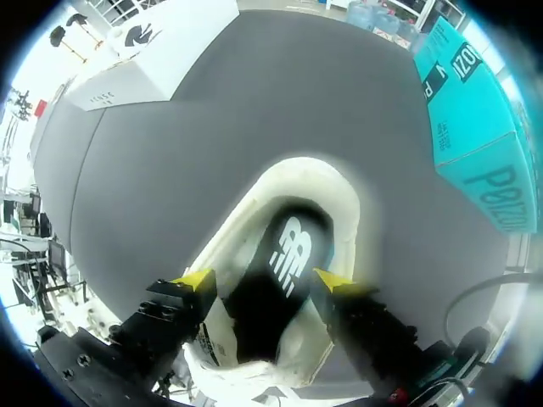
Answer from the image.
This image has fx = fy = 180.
Q: How far is the point at (408, 289) from me, looking through this camera? A rough figure will do.
A: 15 centimeters.
Q: Distance from the point at (205, 204) to the point at (196, 240)? A rough figure will do.
A: 4 centimeters.
Q: Could you work out the distance between the point at (270, 69) and the point at (331, 136)? A rough figure will do.
A: 13 centimeters.
Q: How far is the point at (205, 204) from where the picture was taken? A rough figure will do.
A: 19 centimeters.
Q: From this vantage point, how far off is the point at (196, 240)? A rough figure will do.
A: 18 centimeters.
Q: what depth is the point at (312, 62) at
A rough figure will do.
A: 19 centimeters.
Q: How far off is the point at (270, 69) from whoever took this picture? A rough figure will do.
A: 20 centimeters.
Q: Quick one: depth of the point at (331, 136)? A rough figure will do.
A: 18 centimeters.
